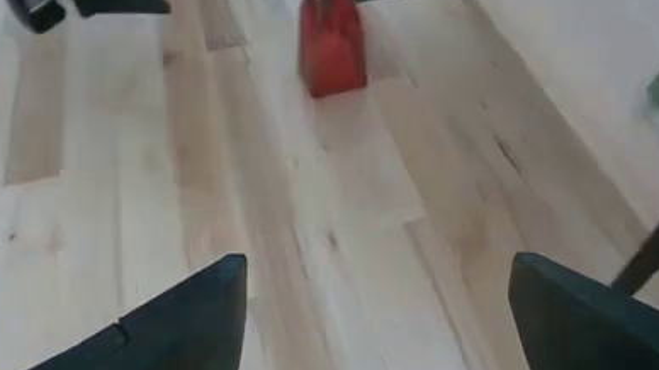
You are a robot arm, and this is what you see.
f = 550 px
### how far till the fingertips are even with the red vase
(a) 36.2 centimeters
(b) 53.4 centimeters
(a)

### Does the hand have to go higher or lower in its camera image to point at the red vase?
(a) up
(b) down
(a)

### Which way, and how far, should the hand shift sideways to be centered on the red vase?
left by 0.8 centimeters

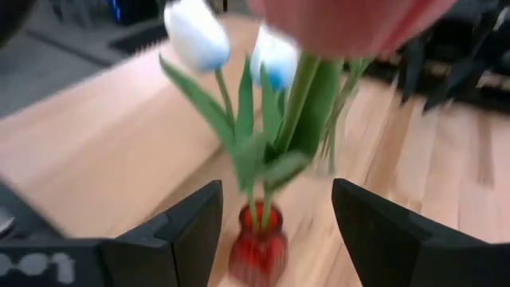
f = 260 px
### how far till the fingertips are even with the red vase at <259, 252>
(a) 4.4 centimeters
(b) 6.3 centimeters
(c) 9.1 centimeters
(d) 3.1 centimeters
(c)

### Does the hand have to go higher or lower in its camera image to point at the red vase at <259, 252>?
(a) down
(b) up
(a)

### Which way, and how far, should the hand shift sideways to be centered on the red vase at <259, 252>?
left by 0.8 centimeters

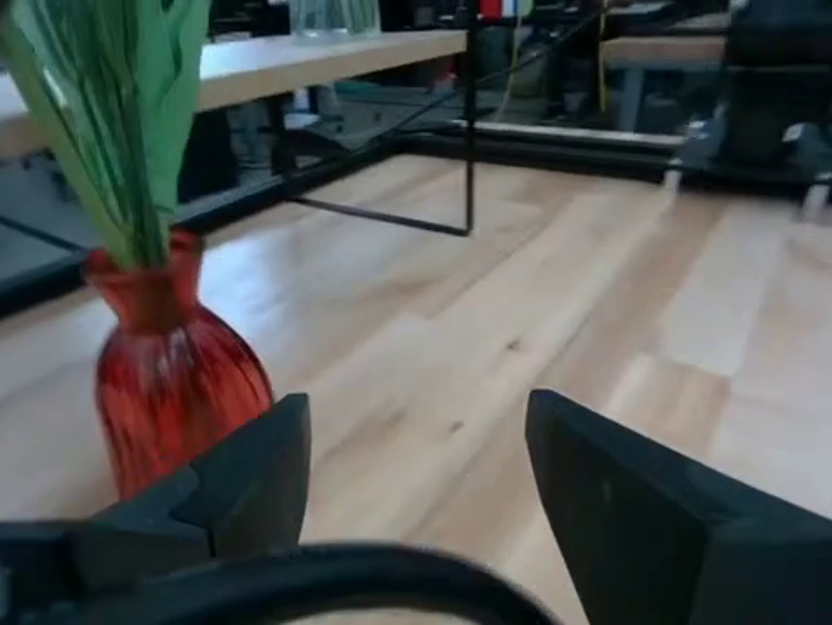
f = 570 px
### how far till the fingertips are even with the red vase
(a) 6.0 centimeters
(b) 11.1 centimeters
(a)

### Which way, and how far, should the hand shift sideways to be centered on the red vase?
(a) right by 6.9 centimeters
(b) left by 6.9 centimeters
(b)

